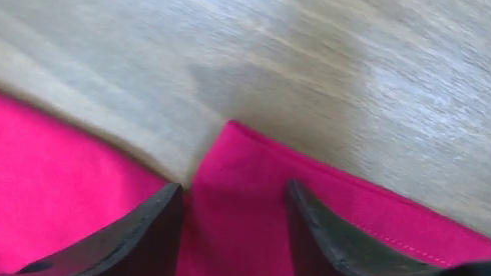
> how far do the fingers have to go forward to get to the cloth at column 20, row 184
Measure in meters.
0.012
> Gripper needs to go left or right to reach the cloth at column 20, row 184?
left
